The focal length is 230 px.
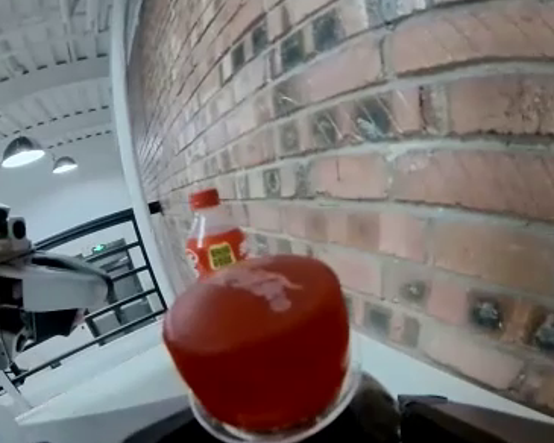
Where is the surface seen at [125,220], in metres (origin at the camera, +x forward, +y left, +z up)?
(1.483, 1.032, 0.045)

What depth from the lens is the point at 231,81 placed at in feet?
1.464

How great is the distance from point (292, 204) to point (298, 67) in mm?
196

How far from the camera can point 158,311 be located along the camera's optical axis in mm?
1693

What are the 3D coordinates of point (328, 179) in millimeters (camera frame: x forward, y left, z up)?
(295, -65, 55)

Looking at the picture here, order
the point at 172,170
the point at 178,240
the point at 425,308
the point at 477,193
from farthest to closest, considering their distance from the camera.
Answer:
the point at 178,240 > the point at 172,170 > the point at 425,308 > the point at 477,193

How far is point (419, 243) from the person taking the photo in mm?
205

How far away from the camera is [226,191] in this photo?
0.568 metres

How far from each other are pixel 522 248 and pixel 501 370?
13.4 cm

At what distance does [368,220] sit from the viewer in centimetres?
25.5

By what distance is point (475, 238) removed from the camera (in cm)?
15.7

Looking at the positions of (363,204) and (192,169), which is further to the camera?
(192,169)

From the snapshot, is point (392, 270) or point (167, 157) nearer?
point (392, 270)

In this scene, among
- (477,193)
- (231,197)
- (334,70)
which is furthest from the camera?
(231,197)

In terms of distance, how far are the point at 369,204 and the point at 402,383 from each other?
0.699 ft

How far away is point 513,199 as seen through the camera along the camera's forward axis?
0.420 ft

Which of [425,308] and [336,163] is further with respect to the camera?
[336,163]

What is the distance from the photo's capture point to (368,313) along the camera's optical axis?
0.277 metres

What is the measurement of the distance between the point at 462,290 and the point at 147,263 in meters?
1.776

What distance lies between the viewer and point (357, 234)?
0.891 feet

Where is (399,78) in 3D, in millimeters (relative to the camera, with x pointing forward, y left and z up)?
(193, -109, 144)

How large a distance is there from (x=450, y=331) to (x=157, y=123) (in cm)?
139.7

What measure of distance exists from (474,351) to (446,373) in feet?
0.156
